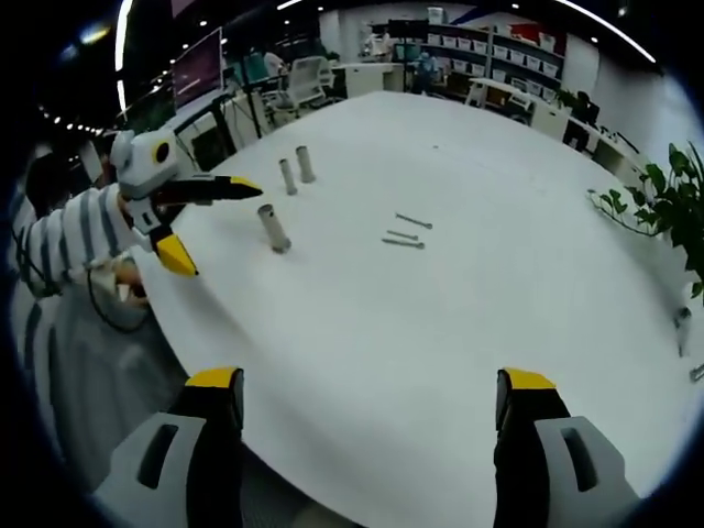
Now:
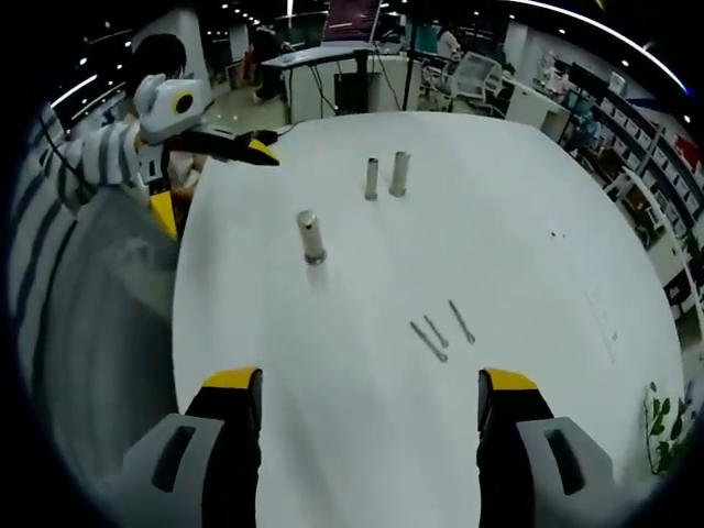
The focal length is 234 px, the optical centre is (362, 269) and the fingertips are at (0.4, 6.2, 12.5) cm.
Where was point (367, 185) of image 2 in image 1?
[286, 183]
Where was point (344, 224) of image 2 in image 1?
[287, 217]
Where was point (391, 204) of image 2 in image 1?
[311, 189]
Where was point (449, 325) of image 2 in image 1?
[408, 227]
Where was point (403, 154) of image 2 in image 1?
[303, 147]
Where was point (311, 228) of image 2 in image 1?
[273, 215]
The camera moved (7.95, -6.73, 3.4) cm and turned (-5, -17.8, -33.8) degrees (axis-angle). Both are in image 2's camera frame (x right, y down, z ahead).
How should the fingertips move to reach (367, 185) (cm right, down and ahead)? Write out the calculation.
Same point in image 1: (286, 183)
Lens distortion: small
Without the rotation = (286, 183) rotated by (5, 17.8, 33.8) degrees = (423, 154)
Parallax in x = 423 - 367 = 56 px
Pixels from centre = 423 - 362 = 61 px
Depth = (focal length × move right - pixels from centre × move ahead) / parallax = (234 × 7.95 - 61 × 3.4) / 56 = (1860.3 - 207.4) / 56 = 1652.9 / 56 = 29.5 cm
Right of the camera ≈ 0.7 cm
Down from the camera ≈ -11.1 cm
Offset = (right, down, depth) - fingertips = (0.7, -11.1, 29.5) - (0.4, 6.2, 12.5) = (0.3, -17.3, 17.0) cm
Would the fingertips close on that exact spot? no
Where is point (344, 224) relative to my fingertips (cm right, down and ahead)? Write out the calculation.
Same point in image 1: (287, 217)
Lens distortion: small
Without the rotation = (287, 217) rotated by (5, 17.8, 33.8) degrees = (404, 185)
Parallax in x = 404 - 344 = 60 px
Pixels from centre = 404 - 362 = 42 px
Depth = (focal length × move right - pixels from centre × move ahead) / parallax = (234 × 7.95 - 42 × 3.4) / 60 = (1860.3 - 142.8) / 60 = 1717.5 / 60 = 28.6 cm
Right of the camera = (x - centre x) × depth / focal length = (344 - 362) × 28.6 / 234 = -2.2 cm
Down from the camera = (y - centre y) × depth / focal length = (224 - 269) × 28.6 / 234 = -5.5 cm
Offset = (right, down, depth) - fingertips = (-2.2, -5.5, 28.6) - (0.4, 6.2, 12.5) = (-2.6, -11.7, 16.1) cm
Would the fingertips close on that exact spot? no
